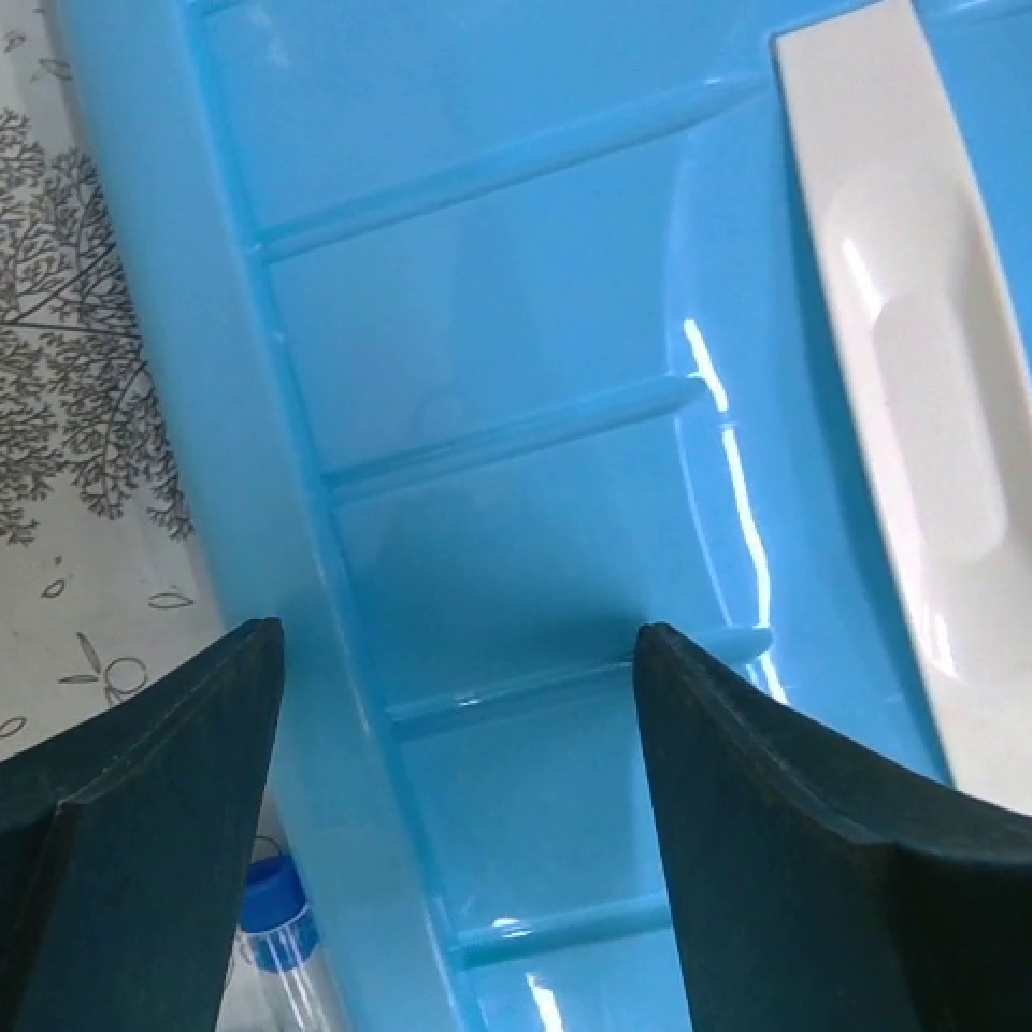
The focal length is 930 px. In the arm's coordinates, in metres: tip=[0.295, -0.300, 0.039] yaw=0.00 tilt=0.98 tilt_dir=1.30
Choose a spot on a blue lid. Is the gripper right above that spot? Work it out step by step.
Blue lid: at (271, 897)
Where the gripper would land: (451, 640)
Gap right in the image ≈ -0.025 m
Gap up in the image ≈ -0.046 m
Image right, in the arm's axes = (cos(yaw), sin(yaw)) = (cos(0.00), sin(0.00)) = (1.000, 0.000)
Image up, in the arm's axes = (-sin(yaw), cos(yaw)) = (0.000, 1.000)
Move = gap right · image right + gap up · image up = -0.025 · (1.000, 0.000) + (-0.046) · (0.000, 1.000) = (-0.025, -0.046) m
Target = tip + move = (0.295, -0.300) + (-0.025, -0.046) = (0.270, -0.346) m
Distance to move = √((-0.025)² + (-0.046)²) = 0.052 m
Lined up (within 0.02 m)? 0.052 ≥ 0.02, so no
